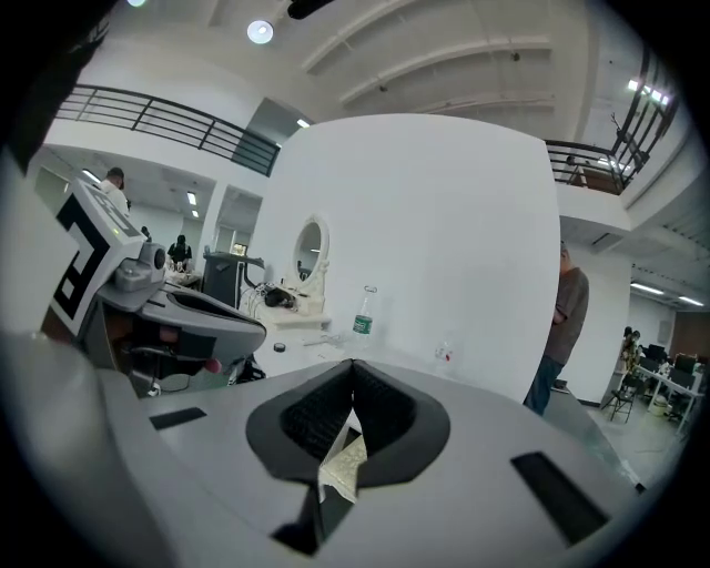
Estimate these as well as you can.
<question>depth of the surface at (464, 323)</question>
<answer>The surface at (464, 323) sits about 654 mm away.</answer>
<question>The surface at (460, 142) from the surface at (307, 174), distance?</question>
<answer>approx 1680 mm</answer>
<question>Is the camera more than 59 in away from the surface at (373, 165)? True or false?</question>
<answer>false</answer>
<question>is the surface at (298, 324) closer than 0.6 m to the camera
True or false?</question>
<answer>false</answer>
